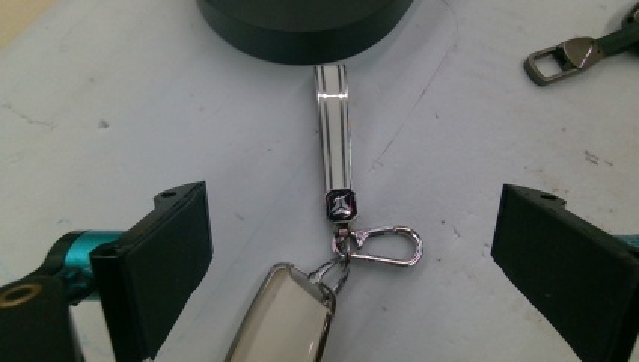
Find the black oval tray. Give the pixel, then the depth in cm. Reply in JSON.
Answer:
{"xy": [302, 26], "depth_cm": 17.8}

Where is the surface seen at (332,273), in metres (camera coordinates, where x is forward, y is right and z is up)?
(0.168, 0.006, -0.048)

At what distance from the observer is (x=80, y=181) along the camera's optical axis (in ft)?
0.604

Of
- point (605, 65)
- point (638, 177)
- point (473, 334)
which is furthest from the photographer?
point (605, 65)

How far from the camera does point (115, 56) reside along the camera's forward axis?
0.682 ft

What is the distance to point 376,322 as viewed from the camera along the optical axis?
0.161 m

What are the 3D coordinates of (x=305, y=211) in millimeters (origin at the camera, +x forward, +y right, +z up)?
(178, -8, -17)

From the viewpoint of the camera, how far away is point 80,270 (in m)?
0.068

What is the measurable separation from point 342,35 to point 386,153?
71 mm

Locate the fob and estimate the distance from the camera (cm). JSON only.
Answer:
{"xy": [282, 317], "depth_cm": 15.0}

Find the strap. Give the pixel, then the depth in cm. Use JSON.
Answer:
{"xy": [333, 128], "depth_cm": 18.4}

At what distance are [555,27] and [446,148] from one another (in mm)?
116

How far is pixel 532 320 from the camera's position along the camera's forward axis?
0.161 m

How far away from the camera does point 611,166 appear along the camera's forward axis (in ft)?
0.601

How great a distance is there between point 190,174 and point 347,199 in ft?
0.294

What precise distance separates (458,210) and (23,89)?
0.887 feet

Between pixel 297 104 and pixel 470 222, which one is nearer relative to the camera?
pixel 470 222

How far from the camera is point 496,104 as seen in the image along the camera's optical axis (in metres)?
0.195

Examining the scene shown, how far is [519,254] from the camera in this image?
8.9 cm

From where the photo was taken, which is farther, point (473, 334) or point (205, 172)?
point (205, 172)
